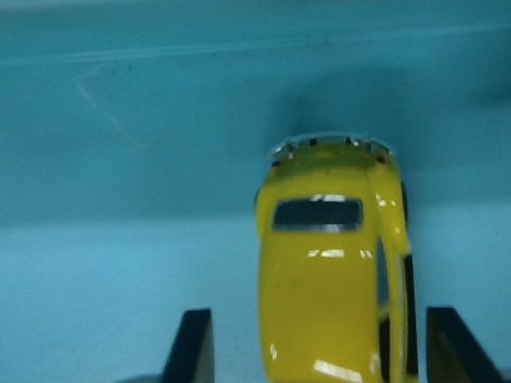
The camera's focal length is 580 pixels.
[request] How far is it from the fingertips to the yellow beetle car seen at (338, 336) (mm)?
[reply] Distance is 6 mm.
